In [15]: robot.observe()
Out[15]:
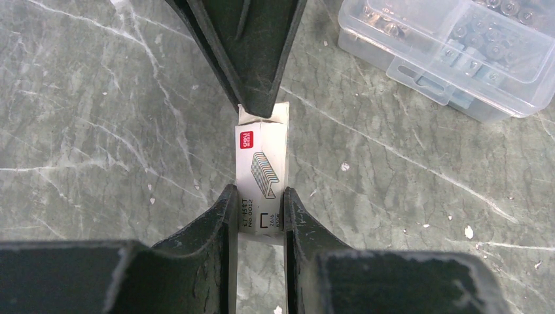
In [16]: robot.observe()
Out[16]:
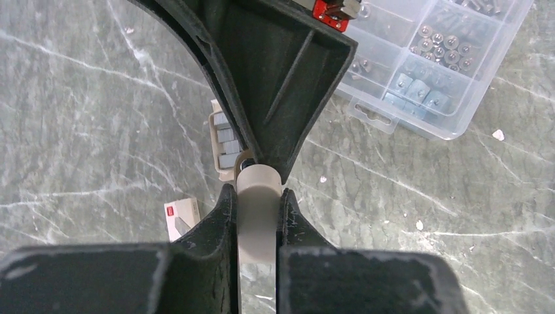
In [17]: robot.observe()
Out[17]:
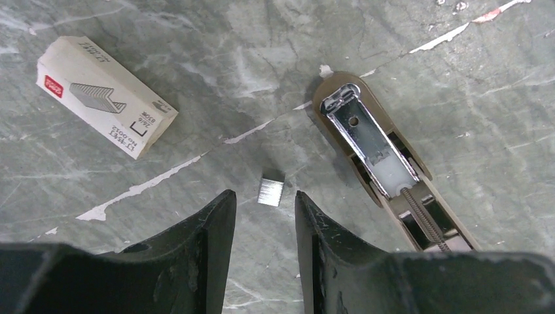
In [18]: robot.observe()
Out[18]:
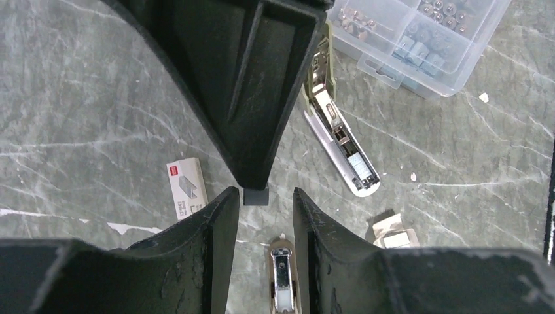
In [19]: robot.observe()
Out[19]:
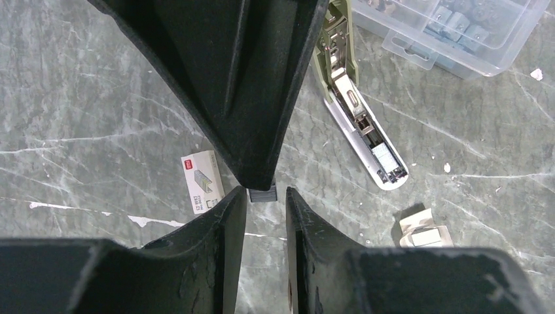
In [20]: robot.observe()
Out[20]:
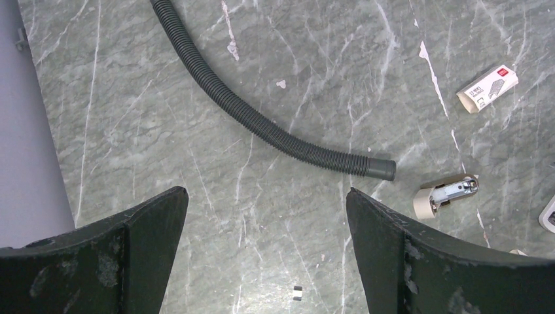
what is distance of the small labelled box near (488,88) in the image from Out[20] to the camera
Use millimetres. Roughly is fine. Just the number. 316
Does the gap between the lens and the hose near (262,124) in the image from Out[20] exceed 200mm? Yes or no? Yes
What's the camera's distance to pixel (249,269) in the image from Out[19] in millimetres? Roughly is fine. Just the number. 274
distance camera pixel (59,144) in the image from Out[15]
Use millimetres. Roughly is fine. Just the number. 224
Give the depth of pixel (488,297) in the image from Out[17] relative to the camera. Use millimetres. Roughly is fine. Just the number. 31
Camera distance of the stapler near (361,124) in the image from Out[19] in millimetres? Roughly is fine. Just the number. 231
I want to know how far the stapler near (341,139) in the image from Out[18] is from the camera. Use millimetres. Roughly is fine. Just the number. 254
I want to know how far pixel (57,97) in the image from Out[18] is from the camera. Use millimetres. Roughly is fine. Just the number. 287
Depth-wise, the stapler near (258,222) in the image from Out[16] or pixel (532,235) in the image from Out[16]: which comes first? stapler near (258,222) in the image from Out[16]
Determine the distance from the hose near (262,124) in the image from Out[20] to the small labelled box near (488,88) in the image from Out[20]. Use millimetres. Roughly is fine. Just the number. 261
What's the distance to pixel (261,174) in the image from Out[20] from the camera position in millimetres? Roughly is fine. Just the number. 360
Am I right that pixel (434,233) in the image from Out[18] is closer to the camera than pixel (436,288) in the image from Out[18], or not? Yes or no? No
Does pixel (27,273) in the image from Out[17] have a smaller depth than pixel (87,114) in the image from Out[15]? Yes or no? Yes
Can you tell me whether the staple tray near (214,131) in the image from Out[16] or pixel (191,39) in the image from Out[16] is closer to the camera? pixel (191,39) in the image from Out[16]
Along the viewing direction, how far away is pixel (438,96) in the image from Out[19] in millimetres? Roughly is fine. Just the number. 248
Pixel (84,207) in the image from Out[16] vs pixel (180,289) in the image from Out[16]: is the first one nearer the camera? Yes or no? No
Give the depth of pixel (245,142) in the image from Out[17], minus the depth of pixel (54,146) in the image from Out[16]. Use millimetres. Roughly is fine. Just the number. -162
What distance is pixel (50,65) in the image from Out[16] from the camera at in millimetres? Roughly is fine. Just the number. 322
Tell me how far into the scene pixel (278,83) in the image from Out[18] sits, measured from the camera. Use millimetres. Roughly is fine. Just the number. 115
